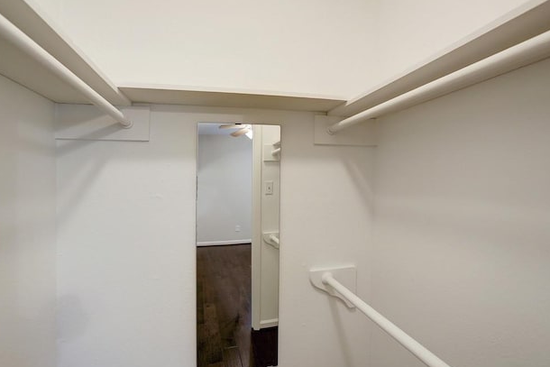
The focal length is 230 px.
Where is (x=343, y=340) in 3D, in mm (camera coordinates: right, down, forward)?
(310, 703, 1041)

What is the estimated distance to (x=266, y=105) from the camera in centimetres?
88

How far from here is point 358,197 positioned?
104cm

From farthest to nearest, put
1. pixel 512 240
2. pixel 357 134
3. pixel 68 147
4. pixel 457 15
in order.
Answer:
pixel 357 134
pixel 68 147
pixel 457 15
pixel 512 240

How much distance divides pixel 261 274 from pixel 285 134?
1.96 ft

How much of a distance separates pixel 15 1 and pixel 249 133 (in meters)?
0.67

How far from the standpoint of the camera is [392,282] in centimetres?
95

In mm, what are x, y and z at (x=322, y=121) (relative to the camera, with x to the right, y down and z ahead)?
(202, -264, 985)

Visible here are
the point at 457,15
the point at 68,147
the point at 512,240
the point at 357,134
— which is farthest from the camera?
the point at 357,134

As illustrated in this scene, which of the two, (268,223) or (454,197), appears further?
(268,223)

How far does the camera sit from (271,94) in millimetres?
753

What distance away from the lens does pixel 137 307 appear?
0.87 meters

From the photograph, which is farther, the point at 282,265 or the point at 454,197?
the point at 282,265

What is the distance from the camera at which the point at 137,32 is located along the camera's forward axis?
33.8 inches

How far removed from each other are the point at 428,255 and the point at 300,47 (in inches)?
37.1

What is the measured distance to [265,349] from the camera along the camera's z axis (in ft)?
3.20

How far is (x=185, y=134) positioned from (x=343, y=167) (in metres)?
0.67

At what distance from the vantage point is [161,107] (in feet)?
2.87

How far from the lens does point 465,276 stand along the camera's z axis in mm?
660

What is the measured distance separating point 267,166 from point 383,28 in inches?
31.6

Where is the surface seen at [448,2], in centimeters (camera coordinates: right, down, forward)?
(54, -57, 72)

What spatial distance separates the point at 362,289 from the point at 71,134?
1.30 m
